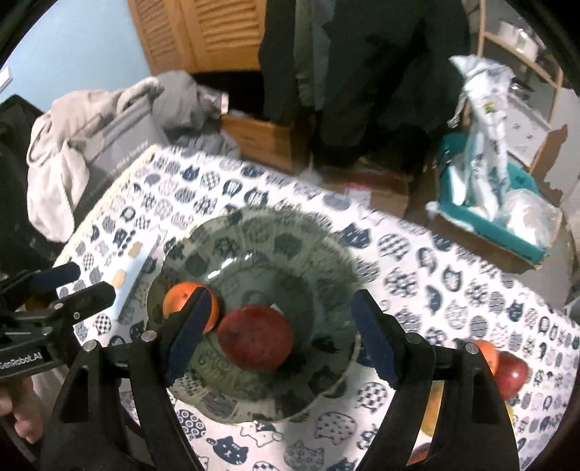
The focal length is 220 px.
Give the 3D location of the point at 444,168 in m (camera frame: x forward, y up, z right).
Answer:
(0.368, 0.141, 0.349)

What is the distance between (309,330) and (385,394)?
0.380 feet

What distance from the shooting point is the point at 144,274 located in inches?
11.93

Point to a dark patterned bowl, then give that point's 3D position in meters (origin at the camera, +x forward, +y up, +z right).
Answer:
[254, 217], at (0.317, 0.024, -0.037)

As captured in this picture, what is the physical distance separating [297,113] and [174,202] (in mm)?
373

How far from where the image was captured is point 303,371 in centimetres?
20.3

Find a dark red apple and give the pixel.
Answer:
(256, 337)

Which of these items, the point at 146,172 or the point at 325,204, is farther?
the point at 146,172

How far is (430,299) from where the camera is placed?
0.718ft

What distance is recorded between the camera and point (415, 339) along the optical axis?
0.226ft

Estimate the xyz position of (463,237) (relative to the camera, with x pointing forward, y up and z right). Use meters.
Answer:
(0.346, -0.007, 0.375)

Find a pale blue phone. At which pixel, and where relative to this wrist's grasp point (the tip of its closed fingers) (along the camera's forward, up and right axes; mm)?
(134, 268), offset (167, -17, -231)

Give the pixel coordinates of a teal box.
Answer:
(489, 217)

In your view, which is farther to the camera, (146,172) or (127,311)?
(146,172)

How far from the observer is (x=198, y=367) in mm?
223

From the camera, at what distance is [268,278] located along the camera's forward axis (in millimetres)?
280

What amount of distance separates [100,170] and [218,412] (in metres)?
0.525

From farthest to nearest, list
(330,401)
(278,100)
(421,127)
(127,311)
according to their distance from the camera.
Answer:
(278,100), (421,127), (127,311), (330,401)

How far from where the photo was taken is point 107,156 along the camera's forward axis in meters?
0.378

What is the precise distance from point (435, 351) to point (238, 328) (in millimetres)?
162

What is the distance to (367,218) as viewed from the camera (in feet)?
0.933
